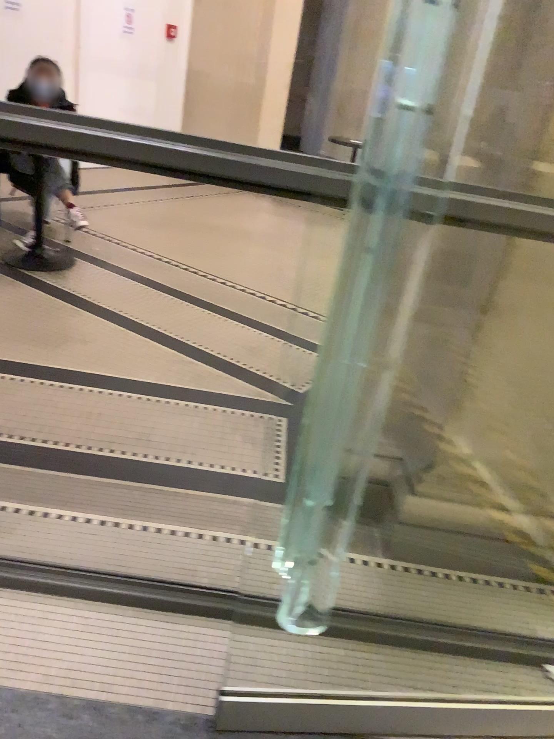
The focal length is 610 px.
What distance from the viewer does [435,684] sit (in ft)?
4.96

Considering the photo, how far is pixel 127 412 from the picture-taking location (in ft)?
4.58

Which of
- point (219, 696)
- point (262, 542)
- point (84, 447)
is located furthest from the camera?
point (262, 542)

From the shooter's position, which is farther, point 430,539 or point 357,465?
point 430,539

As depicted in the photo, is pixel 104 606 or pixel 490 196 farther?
pixel 104 606

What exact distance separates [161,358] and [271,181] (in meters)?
0.46

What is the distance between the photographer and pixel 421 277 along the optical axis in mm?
1841

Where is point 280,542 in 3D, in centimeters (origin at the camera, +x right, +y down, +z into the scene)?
(1, 41, 138)

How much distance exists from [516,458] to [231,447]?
961 mm

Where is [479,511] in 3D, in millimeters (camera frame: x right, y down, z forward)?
(634, 466, 1909)

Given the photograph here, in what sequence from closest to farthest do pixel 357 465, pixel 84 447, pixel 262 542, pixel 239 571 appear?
pixel 357 465
pixel 84 447
pixel 239 571
pixel 262 542

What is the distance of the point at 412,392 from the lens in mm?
2018

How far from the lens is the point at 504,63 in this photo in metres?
1.60

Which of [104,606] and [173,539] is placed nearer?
[104,606]

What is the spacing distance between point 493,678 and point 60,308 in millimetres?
1402

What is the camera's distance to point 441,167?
1257 mm

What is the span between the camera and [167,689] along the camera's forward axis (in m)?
1.39

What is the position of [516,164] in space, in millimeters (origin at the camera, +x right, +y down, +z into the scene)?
(644, -527, 1637)

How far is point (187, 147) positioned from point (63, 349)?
1.71 feet

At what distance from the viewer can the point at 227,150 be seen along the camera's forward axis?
45.6 inches

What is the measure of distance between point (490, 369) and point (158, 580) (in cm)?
110

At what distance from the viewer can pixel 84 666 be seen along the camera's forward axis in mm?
1413

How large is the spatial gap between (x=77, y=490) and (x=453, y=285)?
1.28m
